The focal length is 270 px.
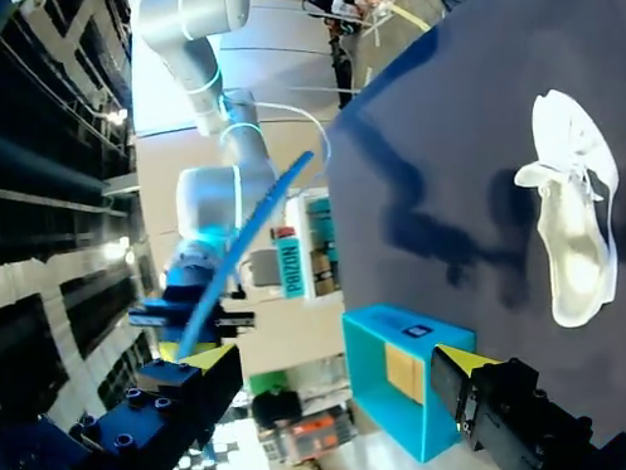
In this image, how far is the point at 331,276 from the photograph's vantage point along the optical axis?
6.220ft

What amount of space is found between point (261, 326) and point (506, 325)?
7.832ft

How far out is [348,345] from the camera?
2.402 ft

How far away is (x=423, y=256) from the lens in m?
0.567

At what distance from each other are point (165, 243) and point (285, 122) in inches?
56.25

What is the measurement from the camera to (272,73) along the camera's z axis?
2.074 m

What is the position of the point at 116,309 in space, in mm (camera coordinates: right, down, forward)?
(-4584, 1607, 4737)

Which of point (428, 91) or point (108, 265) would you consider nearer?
point (428, 91)

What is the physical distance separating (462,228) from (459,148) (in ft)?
0.504

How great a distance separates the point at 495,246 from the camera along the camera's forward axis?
37.4 centimetres

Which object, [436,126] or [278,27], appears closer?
[436,126]

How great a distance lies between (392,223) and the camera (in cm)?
67.0

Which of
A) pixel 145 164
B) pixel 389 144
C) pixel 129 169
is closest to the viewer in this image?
pixel 389 144

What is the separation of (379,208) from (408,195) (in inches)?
5.45

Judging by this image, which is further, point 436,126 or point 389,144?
point 389,144

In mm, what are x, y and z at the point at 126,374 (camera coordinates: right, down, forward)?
(-4696, 3291, 4674)

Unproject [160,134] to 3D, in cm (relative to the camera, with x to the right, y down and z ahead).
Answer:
(-123.3, -81.1, 177.6)

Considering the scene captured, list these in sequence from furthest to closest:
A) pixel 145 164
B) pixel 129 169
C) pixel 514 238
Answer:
pixel 129 169
pixel 145 164
pixel 514 238

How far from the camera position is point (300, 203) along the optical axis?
179.9cm

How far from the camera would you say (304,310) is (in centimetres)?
259.0

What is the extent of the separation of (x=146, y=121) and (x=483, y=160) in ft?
6.732

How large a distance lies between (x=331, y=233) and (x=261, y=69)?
1.600 m

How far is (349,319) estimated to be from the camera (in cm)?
67.8
